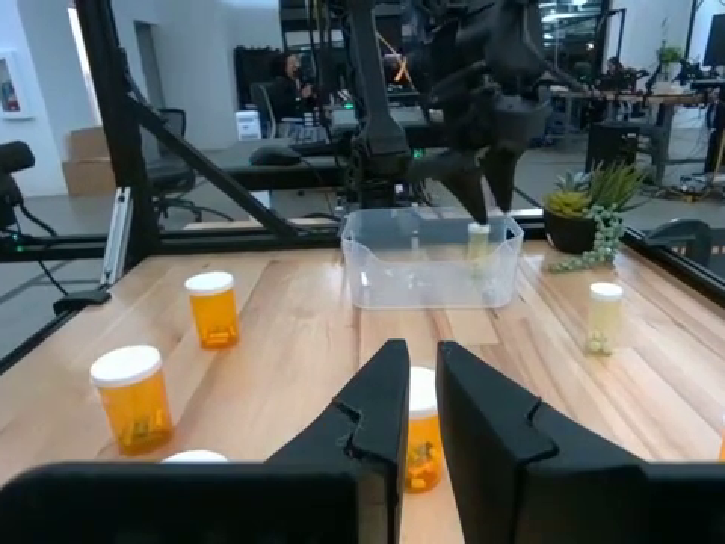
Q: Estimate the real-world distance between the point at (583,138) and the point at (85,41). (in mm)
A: 4561
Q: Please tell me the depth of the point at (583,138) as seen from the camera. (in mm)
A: 4427
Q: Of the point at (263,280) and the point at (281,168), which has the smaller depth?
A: point at (263,280)
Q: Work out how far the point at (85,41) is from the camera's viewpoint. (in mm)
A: 651
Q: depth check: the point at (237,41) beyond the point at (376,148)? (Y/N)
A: Y
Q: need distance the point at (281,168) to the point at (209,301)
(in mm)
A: 682
